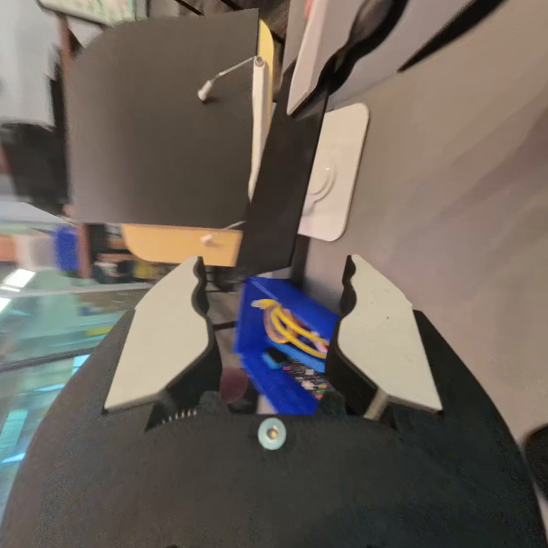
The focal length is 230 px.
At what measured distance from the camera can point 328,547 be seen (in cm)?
3.6

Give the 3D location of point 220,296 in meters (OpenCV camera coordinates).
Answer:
(-0.635, 0.274, 2.741)

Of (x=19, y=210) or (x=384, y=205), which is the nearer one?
(x=384, y=205)

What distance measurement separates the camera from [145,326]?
79mm

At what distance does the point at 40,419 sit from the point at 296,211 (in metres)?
7.23

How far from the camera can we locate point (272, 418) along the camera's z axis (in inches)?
2.05

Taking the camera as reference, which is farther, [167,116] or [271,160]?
[167,116]

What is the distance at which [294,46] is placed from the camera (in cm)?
49.4

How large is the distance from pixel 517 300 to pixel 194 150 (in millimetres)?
436

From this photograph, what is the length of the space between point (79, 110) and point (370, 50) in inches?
20.47

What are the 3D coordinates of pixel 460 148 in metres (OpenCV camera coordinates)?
(0.222, -0.149, 0.274)

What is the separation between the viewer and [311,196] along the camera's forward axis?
460 mm

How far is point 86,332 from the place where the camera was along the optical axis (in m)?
4.57

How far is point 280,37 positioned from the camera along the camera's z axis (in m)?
1.52

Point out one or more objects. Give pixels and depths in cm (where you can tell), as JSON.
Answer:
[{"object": "thin black plate", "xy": [281, 183], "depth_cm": 15.4}, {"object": "white plate", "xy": [335, 177], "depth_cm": 41.7}, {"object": "blue bin", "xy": [284, 329]}, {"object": "dark panel", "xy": [163, 133], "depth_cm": 34.5}]

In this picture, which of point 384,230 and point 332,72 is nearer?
point 332,72

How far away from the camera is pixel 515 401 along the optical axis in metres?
0.24

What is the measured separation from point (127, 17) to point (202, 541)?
5.164 feet
